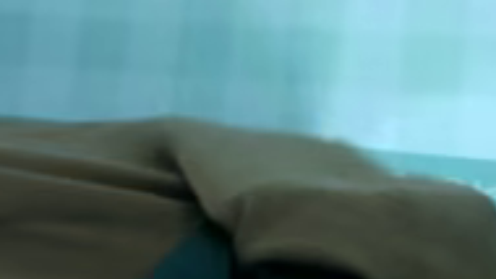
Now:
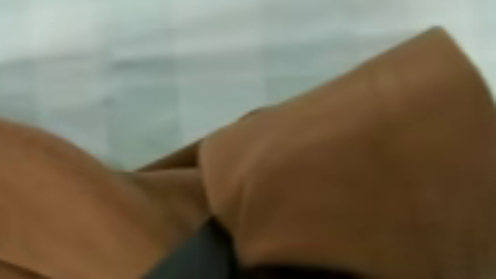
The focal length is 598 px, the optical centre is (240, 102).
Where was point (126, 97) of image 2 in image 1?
out of view
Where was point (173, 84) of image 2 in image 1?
out of view
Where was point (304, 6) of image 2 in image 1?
out of view
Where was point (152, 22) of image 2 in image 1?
out of view
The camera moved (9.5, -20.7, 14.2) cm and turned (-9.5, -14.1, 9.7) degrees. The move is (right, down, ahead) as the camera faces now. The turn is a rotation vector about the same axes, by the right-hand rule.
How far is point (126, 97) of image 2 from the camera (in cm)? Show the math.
Same point in image 1: out of view, so can't triangulate
Estimated depth ~ 27.5 cm
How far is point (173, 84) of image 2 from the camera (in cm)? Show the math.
Same point in image 1: out of view, so can't triangulate
Estimated depth ~ 26.4 cm
